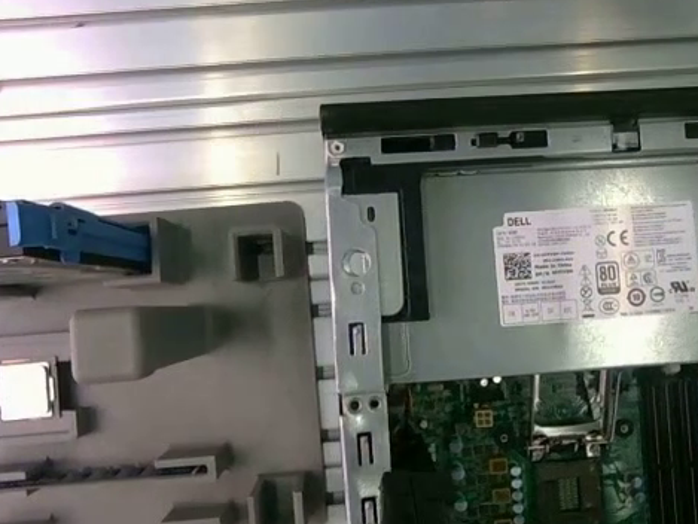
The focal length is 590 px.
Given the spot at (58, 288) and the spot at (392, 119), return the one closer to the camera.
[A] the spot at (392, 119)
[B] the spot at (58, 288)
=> [A] the spot at (392, 119)
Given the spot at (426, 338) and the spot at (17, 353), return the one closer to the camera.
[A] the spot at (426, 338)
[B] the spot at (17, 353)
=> [A] the spot at (426, 338)
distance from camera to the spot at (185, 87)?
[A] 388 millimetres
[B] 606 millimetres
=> [A] 388 millimetres
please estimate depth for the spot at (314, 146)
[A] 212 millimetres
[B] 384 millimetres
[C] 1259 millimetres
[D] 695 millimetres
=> [B] 384 millimetres
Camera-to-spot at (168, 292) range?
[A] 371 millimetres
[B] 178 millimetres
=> [A] 371 millimetres
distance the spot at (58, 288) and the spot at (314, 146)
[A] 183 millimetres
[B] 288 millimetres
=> [A] 183 millimetres
